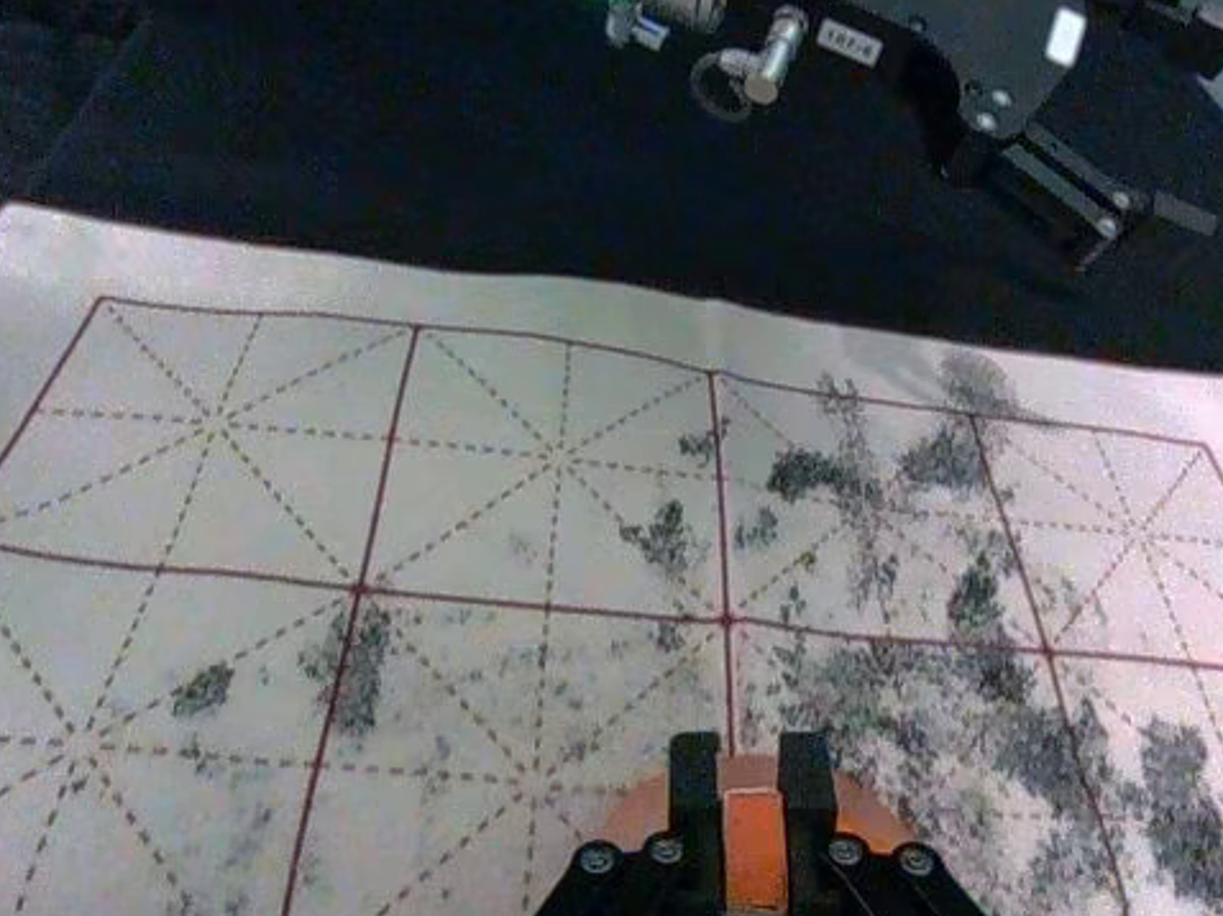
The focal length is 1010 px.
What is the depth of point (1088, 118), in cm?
56.5
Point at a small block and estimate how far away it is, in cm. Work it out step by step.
Pixel: (756, 848)
Edges: (754, 786), (754, 909)
Size in the image = 909 − 786 = 123 px
True size ≈ 1.7 cm
Distance = focal length × true size / size in the image = 1010 × 1.7 / 123 = 14.0 cm
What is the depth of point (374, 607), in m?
0.261
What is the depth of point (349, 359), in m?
0.316
